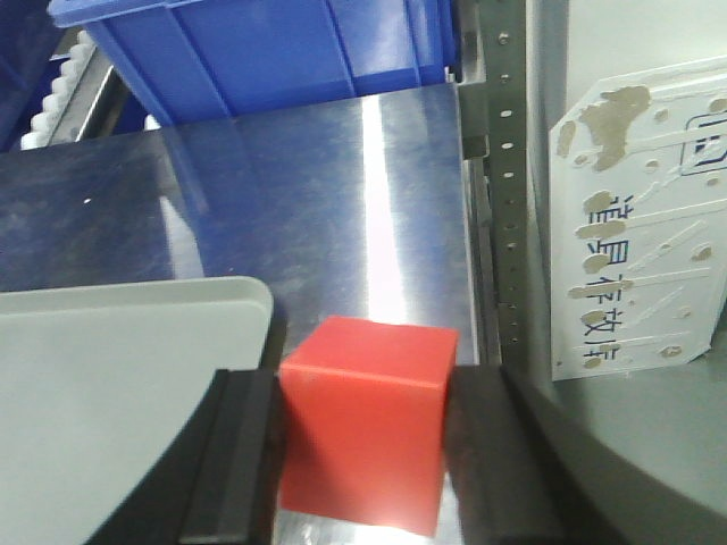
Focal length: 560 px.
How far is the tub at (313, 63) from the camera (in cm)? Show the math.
Real size ≈ 31.4 cm
Opposite edges: (111, 63), (453, 63)
Size in the image = 453 - 111 = 342 px
Depth = focal length × real size / size in the image = 560 × 31.4 / 342 = 51.4 cm
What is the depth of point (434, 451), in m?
0.11
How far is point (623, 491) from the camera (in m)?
0.07
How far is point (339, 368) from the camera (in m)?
0.11
